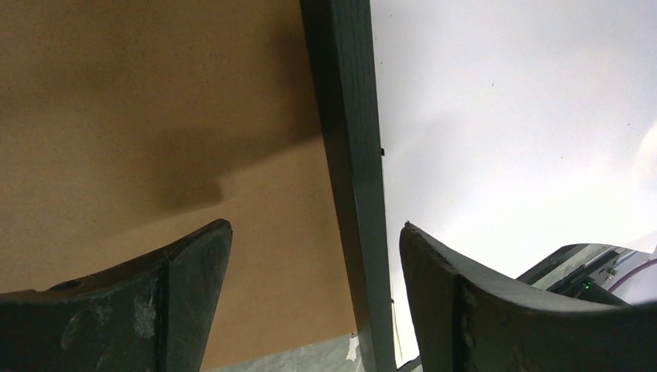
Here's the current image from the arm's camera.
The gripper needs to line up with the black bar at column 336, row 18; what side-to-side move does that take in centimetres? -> right: 1
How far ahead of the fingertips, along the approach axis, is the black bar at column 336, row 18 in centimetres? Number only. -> 5
